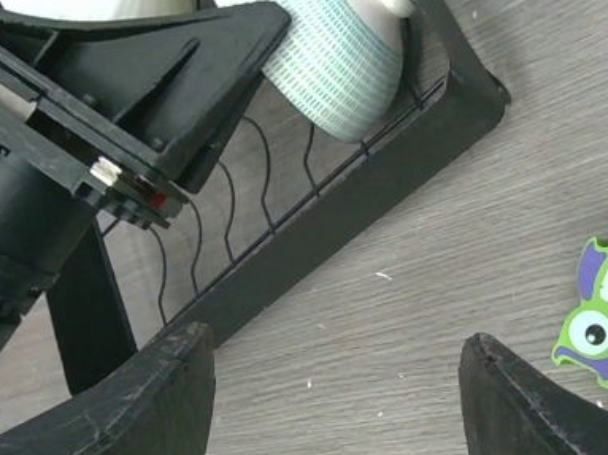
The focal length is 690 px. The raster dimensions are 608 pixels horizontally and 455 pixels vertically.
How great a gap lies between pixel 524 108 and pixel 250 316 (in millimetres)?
180

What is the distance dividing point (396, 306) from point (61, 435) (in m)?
0.271

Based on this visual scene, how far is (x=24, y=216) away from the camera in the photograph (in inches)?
9.79

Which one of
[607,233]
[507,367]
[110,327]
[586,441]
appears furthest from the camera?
[110,327]

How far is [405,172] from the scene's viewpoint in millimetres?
306

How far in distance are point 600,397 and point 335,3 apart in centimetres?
19.5

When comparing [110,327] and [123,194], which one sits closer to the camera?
[123,194]

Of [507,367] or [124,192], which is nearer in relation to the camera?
[507,367]

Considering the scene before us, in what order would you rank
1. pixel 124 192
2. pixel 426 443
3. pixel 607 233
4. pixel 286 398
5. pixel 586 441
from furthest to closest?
pixel 286 398 → pixel 426 443 → pixel 607 233 → pixel 124 192 → pixel 586 441

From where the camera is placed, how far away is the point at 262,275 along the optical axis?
344mm

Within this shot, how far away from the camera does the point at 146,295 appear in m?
0.454

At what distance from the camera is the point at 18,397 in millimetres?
583

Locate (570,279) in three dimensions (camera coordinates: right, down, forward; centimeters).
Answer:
(11.6, 2.3, 29.0)

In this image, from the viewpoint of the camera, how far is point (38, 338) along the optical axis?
56.9cm

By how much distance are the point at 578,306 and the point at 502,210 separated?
0.057 m

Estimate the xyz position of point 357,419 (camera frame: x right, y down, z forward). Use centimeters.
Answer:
(2.9, 10.1, 35.5)

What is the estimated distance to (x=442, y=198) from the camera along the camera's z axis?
13.26 inches

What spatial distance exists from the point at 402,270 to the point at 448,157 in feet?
0.223

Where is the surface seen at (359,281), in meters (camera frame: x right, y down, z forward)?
(0.030, 0.029, 0.364)

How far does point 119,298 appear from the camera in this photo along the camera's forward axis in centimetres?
46.2

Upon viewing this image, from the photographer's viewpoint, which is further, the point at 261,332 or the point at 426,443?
the point at 261,332

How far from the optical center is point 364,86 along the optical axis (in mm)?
294

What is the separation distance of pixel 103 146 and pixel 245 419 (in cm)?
22.1
